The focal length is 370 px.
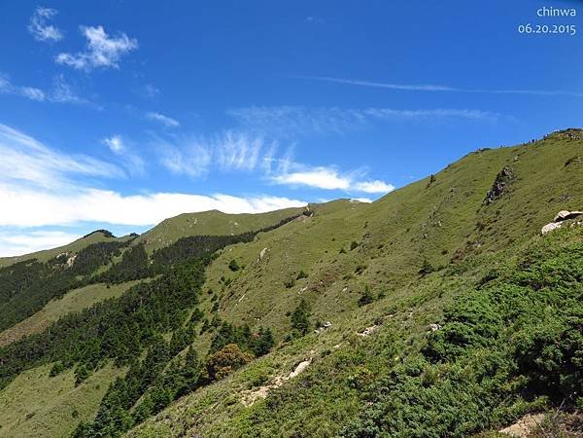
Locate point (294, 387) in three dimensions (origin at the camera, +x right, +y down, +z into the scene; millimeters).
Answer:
(237, 11759, 25516)

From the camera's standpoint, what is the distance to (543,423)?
11539 millimetres

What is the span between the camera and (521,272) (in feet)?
77.8

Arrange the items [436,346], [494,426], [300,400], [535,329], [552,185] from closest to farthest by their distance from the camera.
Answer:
[494,426] → [535,329] → [436,346] → [300,400] → [552,185]

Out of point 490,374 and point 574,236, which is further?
point 574,236

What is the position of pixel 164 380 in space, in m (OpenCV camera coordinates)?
(-25.95, 32.91, 74.88)

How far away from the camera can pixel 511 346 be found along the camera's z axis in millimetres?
16562

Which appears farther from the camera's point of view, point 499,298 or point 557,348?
point 499,298

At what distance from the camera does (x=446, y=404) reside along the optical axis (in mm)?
15203

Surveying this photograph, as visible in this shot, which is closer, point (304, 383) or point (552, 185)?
point (304, 383)

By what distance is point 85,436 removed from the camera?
6650 cm

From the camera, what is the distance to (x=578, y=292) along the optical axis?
60.6 feet

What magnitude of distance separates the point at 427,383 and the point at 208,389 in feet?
99.9

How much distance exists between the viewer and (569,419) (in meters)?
11.3

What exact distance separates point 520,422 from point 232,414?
20621 mm

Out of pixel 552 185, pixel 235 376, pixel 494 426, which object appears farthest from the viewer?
pixel 552 185

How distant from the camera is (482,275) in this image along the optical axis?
29.8 meters

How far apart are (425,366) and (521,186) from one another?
66.9 m

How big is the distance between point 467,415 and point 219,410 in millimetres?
21588

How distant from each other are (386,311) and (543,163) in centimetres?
6382

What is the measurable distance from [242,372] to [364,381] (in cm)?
2085

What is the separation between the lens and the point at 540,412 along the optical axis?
12453 mm

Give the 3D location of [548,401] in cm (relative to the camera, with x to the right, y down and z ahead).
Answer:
(885, 627, 1259)
